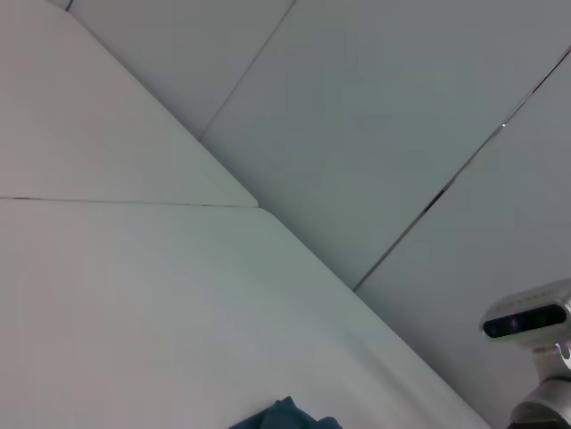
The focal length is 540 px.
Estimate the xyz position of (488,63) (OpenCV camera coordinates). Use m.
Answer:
(0.295, -0.219, 0.776)

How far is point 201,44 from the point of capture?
98.0 centimetres

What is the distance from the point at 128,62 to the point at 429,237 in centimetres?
64.8

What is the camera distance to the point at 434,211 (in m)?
0.814

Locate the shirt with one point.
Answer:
(285,416)

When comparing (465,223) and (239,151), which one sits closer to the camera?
(465,223)

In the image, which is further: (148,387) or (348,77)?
(348,77)

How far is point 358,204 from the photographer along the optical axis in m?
0.864

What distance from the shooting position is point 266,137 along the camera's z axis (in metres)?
0.933

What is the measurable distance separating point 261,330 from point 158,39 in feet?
2.205

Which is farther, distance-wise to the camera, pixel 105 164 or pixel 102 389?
pixel 105 164

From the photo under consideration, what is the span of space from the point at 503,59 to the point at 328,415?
55.1 cm

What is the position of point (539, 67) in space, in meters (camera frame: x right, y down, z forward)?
(0.354, -0.205, 0.748)

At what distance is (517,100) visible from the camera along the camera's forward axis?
0.761 metres

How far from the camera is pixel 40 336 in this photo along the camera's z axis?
359 mm

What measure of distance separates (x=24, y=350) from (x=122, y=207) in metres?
0.255

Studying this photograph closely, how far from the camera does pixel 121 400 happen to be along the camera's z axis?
35.8cm

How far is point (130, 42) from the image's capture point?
1039mm
